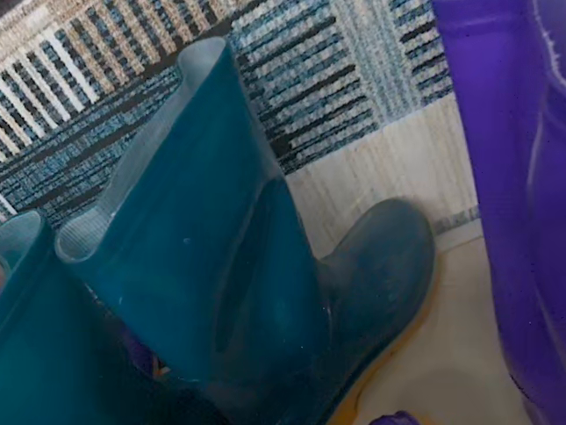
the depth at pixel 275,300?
40.8 centimeters

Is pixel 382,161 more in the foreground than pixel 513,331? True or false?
false

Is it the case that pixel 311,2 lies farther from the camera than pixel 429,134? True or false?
false

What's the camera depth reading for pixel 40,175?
52.0 centimeters

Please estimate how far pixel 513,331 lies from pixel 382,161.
23.8 centimeters

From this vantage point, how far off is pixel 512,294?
34.3 centimeters

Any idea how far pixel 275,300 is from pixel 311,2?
21.3 centimeters

